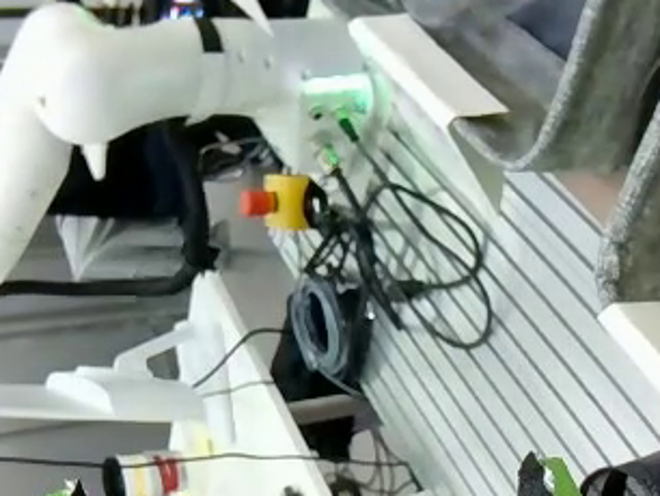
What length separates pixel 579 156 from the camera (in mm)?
415

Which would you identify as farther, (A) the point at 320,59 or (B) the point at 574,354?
(A) the point at 320,59

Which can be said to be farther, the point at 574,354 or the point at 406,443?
the point at 406,443

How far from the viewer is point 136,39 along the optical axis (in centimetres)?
77.5

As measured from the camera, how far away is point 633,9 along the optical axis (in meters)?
0.359

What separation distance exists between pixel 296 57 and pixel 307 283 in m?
0.264

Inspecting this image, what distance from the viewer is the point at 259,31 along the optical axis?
2.709 ft

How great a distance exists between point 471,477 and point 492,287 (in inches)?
7.25

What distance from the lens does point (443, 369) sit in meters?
0.753

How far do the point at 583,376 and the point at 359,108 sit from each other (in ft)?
1.257

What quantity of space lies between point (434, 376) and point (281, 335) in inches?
10.75

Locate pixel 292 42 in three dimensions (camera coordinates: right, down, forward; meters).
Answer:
(-0.037, -0.218, 0.813)

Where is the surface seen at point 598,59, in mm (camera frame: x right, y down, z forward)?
(134, -95, 370)

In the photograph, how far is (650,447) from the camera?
508 millimetres

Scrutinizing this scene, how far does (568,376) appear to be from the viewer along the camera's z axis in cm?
58.5

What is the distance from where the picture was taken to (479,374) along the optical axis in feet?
2.272

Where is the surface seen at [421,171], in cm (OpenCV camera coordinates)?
(8.9, -7.5, 76.0)

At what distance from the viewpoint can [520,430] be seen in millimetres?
638

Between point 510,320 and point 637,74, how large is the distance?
30.0 cm

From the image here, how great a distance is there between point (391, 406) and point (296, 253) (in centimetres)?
24.3
